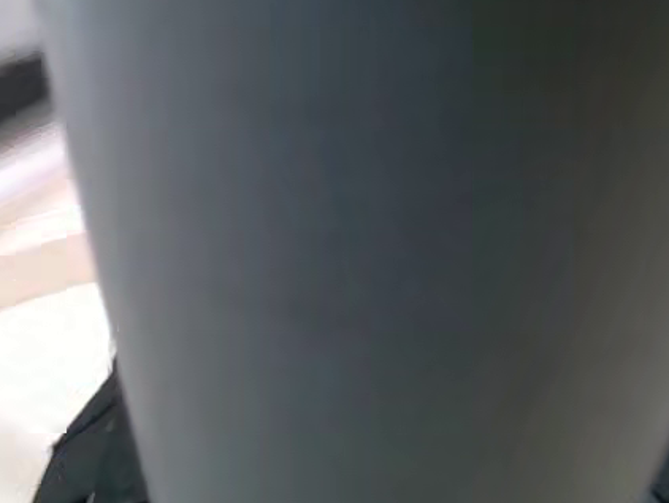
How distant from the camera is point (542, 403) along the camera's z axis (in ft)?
0.186

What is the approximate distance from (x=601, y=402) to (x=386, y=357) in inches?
0.81

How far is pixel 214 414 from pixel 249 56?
0.033m

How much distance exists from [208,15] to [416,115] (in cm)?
1.5

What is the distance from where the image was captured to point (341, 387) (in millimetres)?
54

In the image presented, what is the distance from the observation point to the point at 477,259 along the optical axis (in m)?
0.048

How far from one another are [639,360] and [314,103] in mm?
37

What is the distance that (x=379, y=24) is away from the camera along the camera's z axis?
40 millimetres

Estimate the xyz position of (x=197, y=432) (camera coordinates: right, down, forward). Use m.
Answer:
(-0.013, 0.017, 0.061)

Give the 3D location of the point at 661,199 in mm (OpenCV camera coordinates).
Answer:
(24, -4, 50)

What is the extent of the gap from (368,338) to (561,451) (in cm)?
2.3

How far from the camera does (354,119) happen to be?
0.043 meters

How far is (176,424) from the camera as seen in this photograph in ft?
0.204

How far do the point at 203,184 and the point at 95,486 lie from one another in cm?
3.6

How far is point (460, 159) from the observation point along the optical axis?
4.4cm

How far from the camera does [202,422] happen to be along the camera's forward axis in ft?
0.198

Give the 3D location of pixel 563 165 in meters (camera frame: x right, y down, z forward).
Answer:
(0.016, -0.006, 0.046)

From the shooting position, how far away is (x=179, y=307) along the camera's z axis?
55mm
